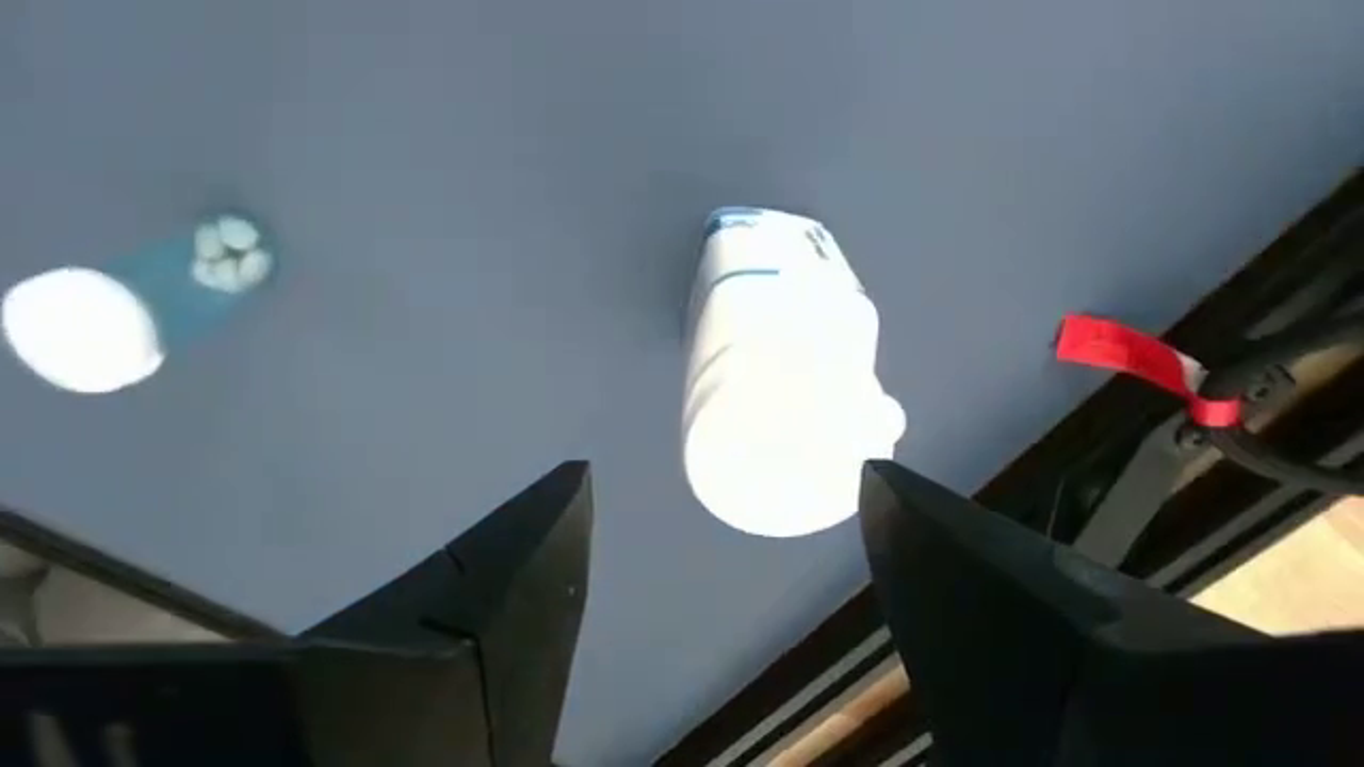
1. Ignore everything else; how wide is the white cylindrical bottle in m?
0.037
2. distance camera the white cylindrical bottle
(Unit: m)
0.128
